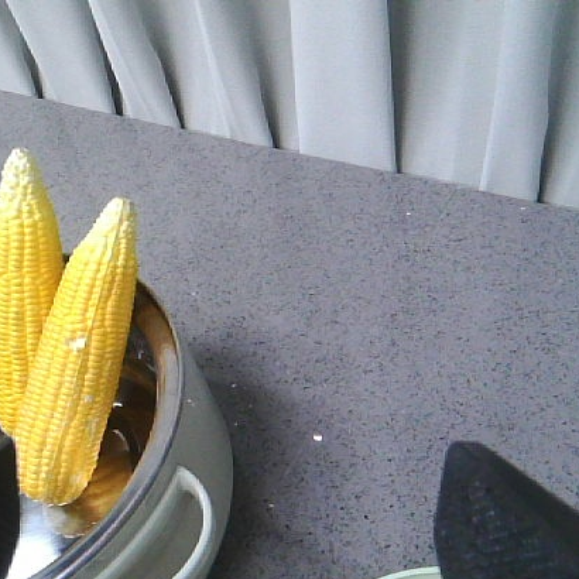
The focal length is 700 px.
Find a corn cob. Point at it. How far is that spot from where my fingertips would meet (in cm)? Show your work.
Where the fingertips would meet: pixel (235, 490), depth ≈ 12.0 cm
Corn cob: pixel (67, 406), depth ≈ 38.2 cm
Forward = object depth − fingertip depth = 38.2 − 12.0 = 26.2 cm
Right of the fingertips ≈ -9.2 cm
Down from the fingertips ≈ 1.9 cm
Distance = √(forward² + right² + down²) = √(26.2² + (-9.2)² + 1.9²) = 27.8 cm
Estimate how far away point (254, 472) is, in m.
0.473
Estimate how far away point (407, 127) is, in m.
0.611
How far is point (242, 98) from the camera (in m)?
0.672
